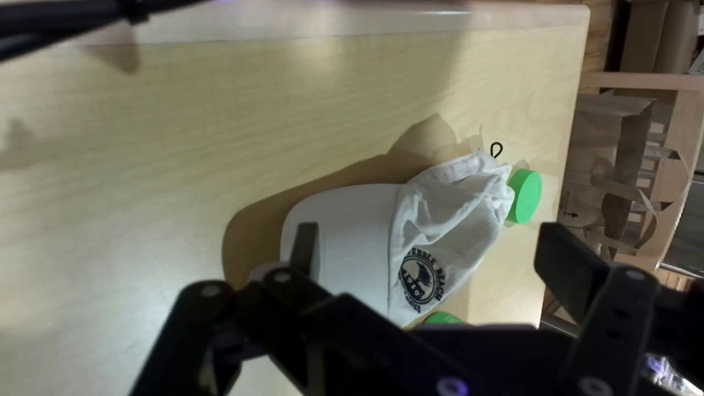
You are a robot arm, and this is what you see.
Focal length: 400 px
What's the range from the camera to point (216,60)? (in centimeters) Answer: 20.9 cm
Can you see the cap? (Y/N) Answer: Y
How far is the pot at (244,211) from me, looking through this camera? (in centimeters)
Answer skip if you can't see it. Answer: skip
